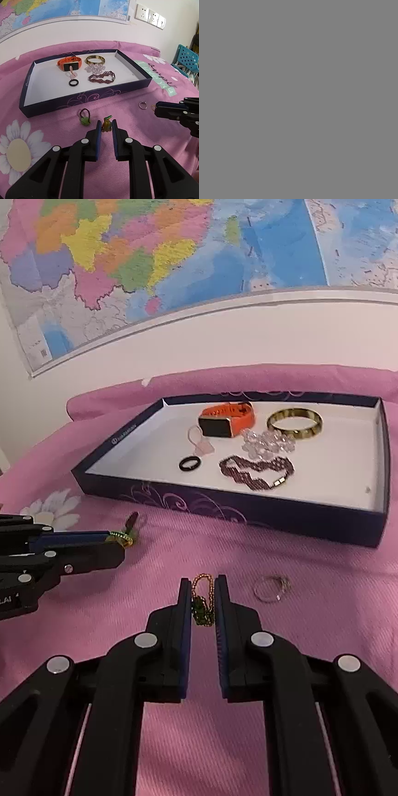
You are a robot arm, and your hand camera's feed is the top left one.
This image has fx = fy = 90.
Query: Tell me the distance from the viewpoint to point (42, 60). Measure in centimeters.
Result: It's 23.6 cm away.
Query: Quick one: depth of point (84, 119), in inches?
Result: 5.8 in from the camera.
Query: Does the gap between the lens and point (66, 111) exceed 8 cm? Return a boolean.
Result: True
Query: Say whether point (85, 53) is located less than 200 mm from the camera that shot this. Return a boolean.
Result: False
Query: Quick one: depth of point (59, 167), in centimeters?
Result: It's roughly 5.6 cm from the lens.
